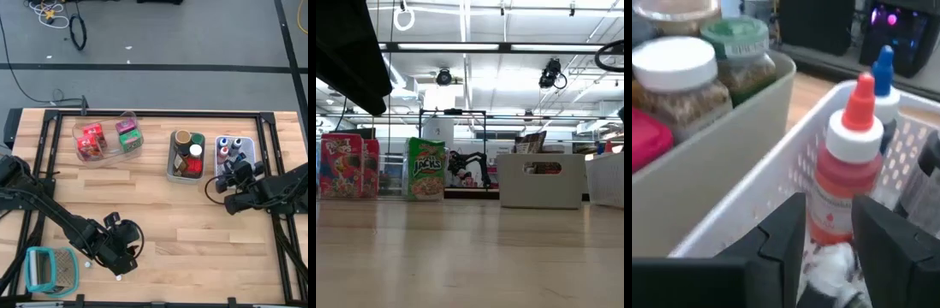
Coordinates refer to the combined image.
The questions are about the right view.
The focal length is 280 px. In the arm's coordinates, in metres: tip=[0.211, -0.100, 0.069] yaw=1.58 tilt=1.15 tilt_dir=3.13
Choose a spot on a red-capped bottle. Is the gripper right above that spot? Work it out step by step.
Red-capped bottle: pixel (844, 175)
Going straight down, the gripper lands at: (819, 277)
Error right in the picture ≈ 0.009 m
Error up in the picture ≈ 0.029 m
Picture right, in the arm's axes = (cos(yaw), sin(yaw)) = (cos(1.58), sin(1.58)) = (-0.009, 1.000)
Picture up, in the arm's axes = (-sin(yaw), cos(yaw)) = (-1.000, -0.009)
Move = error right × picture right + error up × picture up = 0.009 × (-0.009, 1.000) + 0.029 × (-1.000, -0.009) = (-0.029, 0.009) m
Goal = tip + move = (0.211, -0.100) + (-0.029, 0.009) = (0.182, -0.091) m
Distance to move = √((-0.029)² + 0.009²) = 0.030 m
Lined up (within 0.02 m)? 0.030 ≥ 0.02, so no
